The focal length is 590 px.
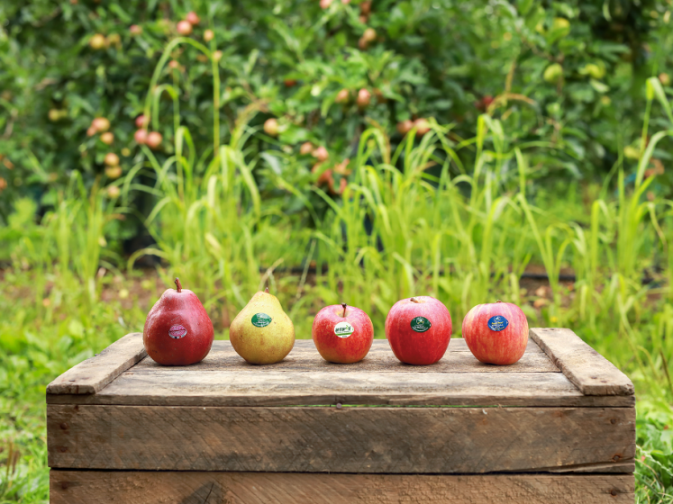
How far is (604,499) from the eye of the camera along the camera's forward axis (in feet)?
3.25

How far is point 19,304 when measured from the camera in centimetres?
302

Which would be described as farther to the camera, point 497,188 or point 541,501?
point 497,188

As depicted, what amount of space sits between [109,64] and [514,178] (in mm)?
2388

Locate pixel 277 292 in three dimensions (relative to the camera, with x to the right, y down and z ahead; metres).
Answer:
(-0.28, 0.19, 2.82)

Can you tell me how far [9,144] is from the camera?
3843 mm

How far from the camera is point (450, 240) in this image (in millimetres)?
2513

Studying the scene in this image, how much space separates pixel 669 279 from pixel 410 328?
5.13ft

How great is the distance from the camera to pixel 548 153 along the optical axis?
2.86m

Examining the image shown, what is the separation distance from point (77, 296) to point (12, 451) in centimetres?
122

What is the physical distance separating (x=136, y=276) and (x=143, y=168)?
0.67 m

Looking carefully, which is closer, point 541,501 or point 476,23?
point 541,501

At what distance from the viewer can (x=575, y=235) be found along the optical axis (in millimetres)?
2548

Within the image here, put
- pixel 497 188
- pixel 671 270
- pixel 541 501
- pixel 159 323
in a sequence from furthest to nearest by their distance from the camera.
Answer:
pixel 497 188 > pixel 671 270 > pixel 159 323 > pixel 541 501

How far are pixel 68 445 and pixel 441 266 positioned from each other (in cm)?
228

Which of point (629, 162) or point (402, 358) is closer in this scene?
point (402, 358)

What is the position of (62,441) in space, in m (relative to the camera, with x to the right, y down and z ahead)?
(-0.47, 0.33, 1.03)

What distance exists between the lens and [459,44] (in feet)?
10.4

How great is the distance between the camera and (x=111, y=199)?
3.45m

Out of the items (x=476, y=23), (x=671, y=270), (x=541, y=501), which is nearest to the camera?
(x=541, y=501)

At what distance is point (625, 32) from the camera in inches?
117

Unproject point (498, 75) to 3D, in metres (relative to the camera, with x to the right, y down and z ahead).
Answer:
(0.90, -0.99, 3.29)

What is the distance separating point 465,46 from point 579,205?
84.3 inches
